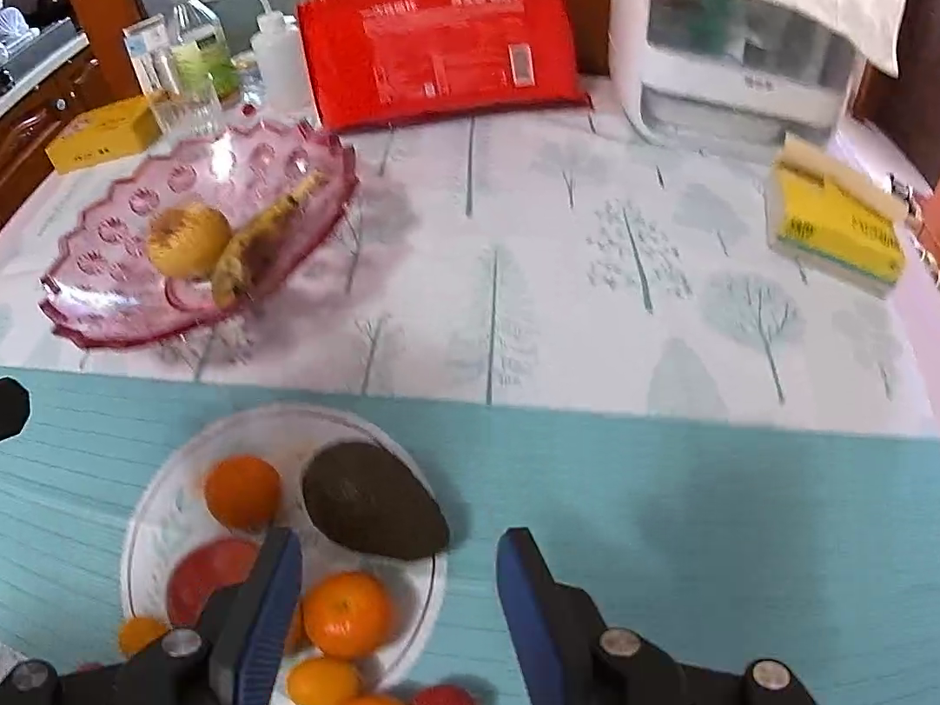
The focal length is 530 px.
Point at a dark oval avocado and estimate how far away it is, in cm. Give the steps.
Location: (375, 513)
Edge pixels: (317, 452), (424, 559)
Span in the image = sqrt((424 - 317)^2 + (559 - 452)^2) = 151 px
Actual span: about 7.7 cm
Distance from the camera = focal length * actual span / span in the image = 530 * 7.7 / 151 = 27.0 cm
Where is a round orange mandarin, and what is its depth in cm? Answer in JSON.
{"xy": [245, 491], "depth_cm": 28.0}
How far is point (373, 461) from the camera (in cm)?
26.9
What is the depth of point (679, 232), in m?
0.388
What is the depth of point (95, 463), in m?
0.344
